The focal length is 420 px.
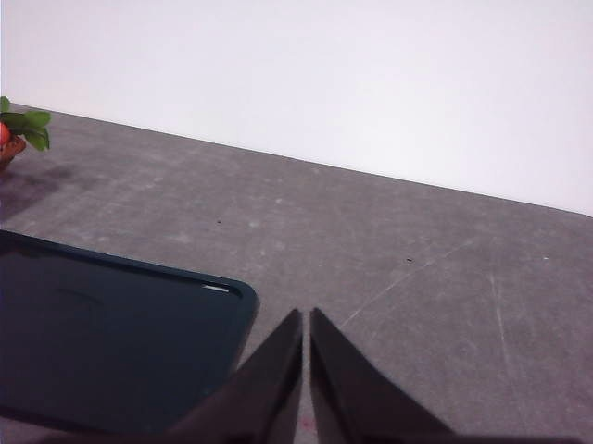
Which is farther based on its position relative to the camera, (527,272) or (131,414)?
(527,272)

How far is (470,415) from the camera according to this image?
29.4 centimetres

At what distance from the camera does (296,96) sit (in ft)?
2.294

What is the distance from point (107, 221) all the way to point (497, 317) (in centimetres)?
41.0

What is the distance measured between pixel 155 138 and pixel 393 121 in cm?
40.6

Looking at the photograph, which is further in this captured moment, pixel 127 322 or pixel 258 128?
pixel 258 128

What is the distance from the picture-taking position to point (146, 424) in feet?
0.805

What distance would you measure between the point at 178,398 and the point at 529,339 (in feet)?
1.015

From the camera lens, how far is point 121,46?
0.704 meters

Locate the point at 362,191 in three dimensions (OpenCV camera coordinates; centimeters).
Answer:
(9.2, -4.5, 65.0)

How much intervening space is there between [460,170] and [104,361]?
0.616m

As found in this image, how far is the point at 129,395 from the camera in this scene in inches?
10.26

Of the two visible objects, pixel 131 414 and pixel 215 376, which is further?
pixel 215 376

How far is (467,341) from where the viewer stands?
1.205 ft

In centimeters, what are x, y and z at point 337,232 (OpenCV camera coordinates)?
(4.2, 1.5, 51.3)

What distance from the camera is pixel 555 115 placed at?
651 millimetres

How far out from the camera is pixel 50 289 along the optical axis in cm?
33.5

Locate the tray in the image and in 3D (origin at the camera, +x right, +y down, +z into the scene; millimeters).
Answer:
(103, 342), at (-141, 86, 295)
